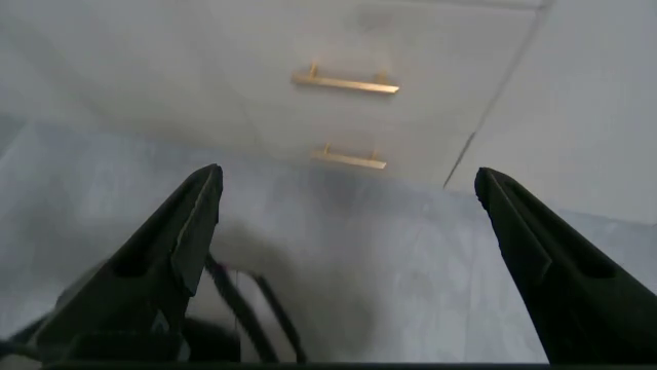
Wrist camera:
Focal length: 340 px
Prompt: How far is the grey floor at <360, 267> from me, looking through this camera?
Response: Close to 71.6 centimeters.

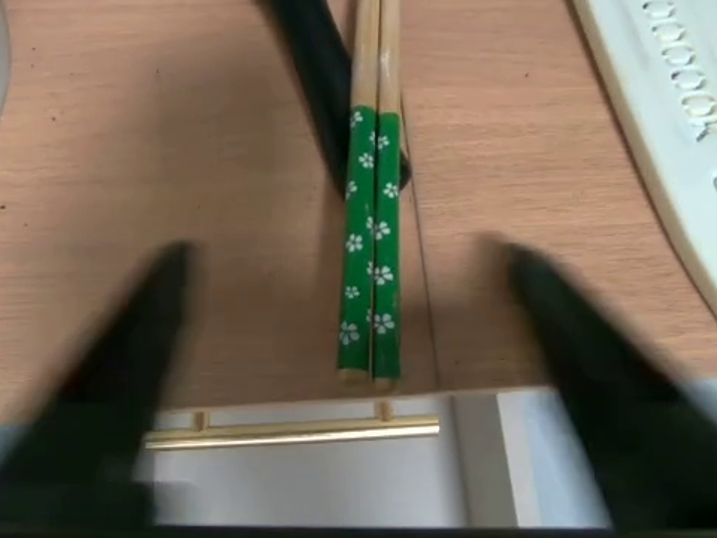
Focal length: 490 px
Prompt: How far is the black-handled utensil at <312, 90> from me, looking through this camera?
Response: Close to 15.1 centimeters.

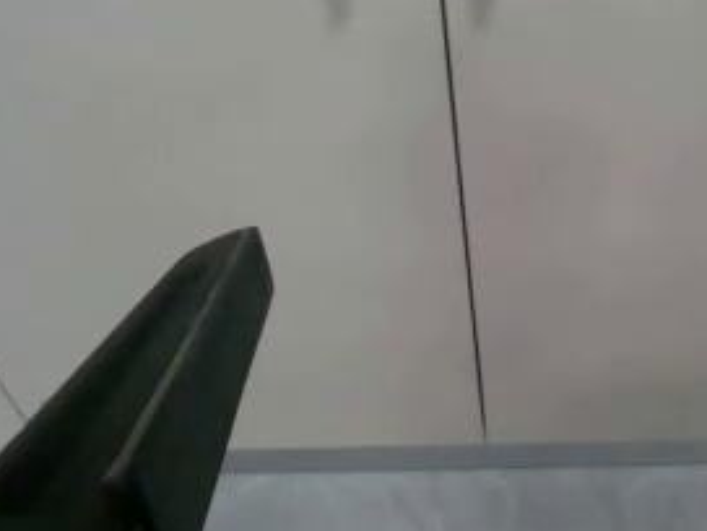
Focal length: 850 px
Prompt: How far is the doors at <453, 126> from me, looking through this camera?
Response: Close to 51.8 centimeters.

